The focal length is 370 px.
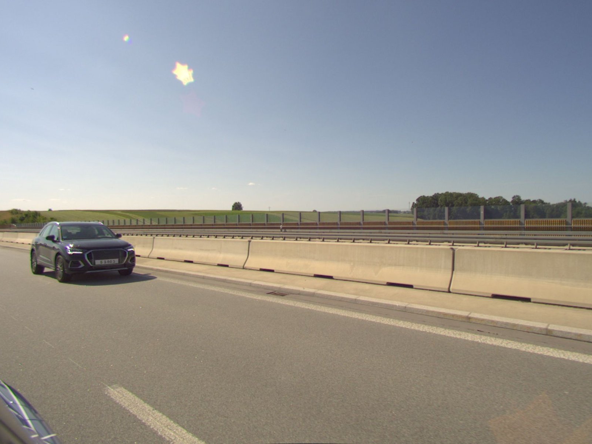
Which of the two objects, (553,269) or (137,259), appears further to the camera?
(137,259)

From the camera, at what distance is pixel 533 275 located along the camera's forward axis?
586cm

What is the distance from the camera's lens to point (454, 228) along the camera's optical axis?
21.1 metres

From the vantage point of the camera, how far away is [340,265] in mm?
8525

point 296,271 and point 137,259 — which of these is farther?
point 137,259

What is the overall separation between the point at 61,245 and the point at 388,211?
18074 mm

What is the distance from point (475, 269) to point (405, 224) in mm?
17134

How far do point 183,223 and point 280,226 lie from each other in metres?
15.7

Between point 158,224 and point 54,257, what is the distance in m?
34.7

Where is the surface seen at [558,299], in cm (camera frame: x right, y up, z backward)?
(401, -115, -549)

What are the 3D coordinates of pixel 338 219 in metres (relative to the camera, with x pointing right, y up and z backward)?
(3.14, 0.17, -26.93)

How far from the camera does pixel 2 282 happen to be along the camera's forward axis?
34.9 feet

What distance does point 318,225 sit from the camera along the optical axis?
2806cm

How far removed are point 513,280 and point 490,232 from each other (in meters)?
15.2

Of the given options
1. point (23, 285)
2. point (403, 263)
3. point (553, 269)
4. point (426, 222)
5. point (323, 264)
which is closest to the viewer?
point (553, 269)

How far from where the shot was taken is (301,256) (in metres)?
9.38

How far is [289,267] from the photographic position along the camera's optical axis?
9529mm

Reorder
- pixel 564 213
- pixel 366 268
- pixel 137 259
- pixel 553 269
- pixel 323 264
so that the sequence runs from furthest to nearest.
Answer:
pixel 564 213 > pixel 137 259 > pixel 323 264 > pixel 366 268 > pixel 553 269

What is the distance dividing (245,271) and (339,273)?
3265 millimetres

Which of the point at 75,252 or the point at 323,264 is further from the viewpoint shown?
the point at 75,252

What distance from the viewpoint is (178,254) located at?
1358cm

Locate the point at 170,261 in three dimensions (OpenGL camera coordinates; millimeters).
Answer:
(-4538, -1404, -13578)

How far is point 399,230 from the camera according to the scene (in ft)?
77.0
